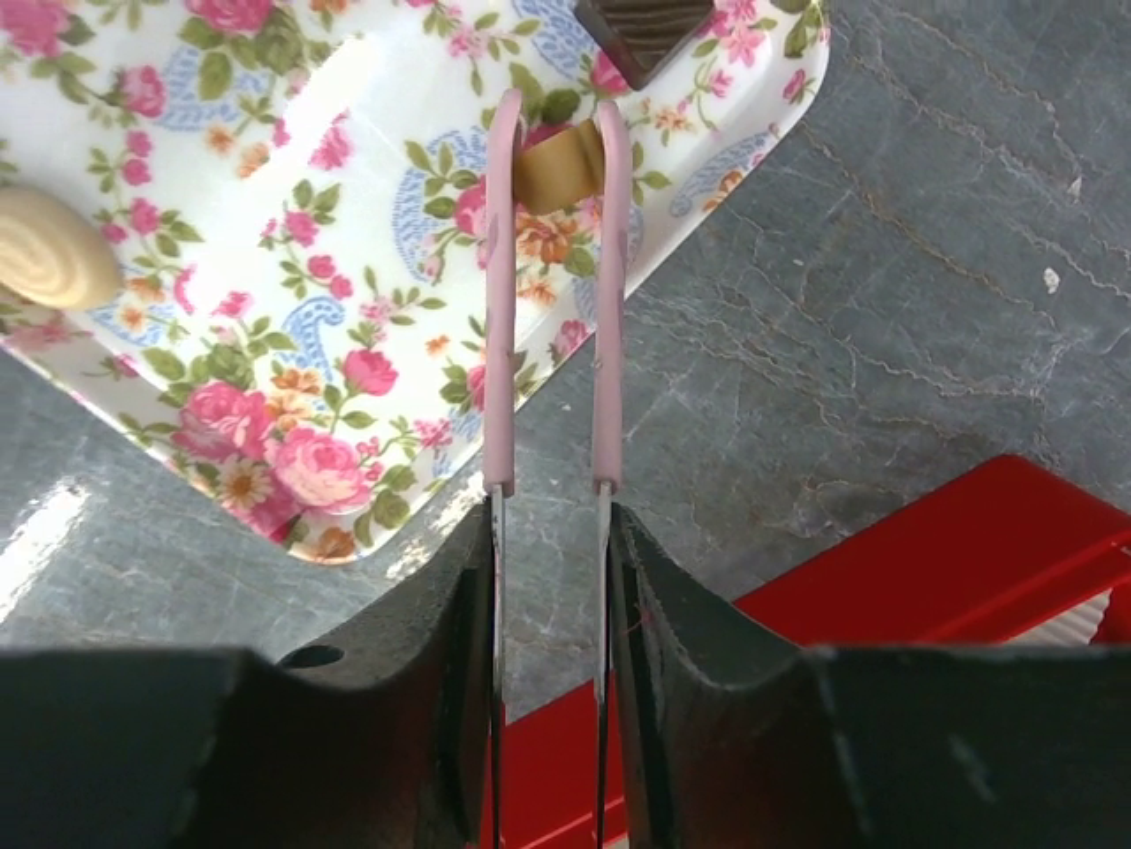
[request] Tell me how long the tan chocolate is, end to end. Use a full sentence.
[reply] The span of the tan chocolate along its longest direction is 0.8 inches.
[request] Before I pick it up, is the tan chocolate wider than 1 inch?
[reply] No.
